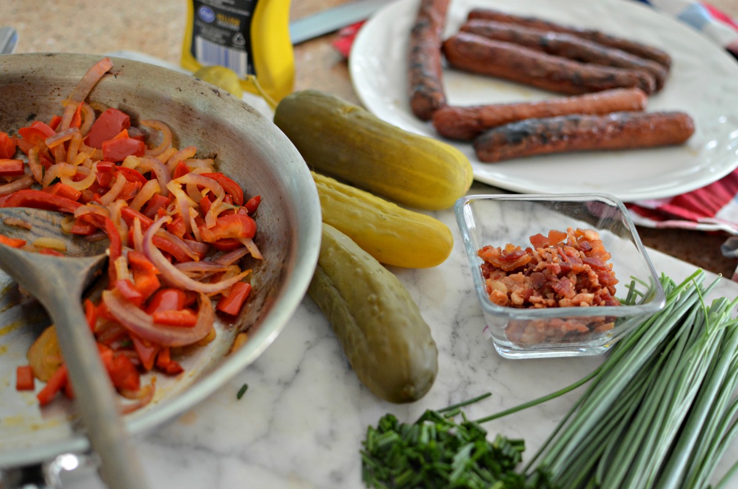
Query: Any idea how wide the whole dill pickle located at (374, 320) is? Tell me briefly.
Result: Around 0.038 m across.
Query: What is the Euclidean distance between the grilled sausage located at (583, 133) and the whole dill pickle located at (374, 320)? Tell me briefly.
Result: The distance is about 0.246 m.
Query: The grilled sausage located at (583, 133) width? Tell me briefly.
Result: About 0.022 m, judging by the image.
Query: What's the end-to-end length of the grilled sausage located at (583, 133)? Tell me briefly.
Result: 0.144 m.
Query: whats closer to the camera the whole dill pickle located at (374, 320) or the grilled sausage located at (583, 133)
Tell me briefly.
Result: The whole dill pickle is closest.
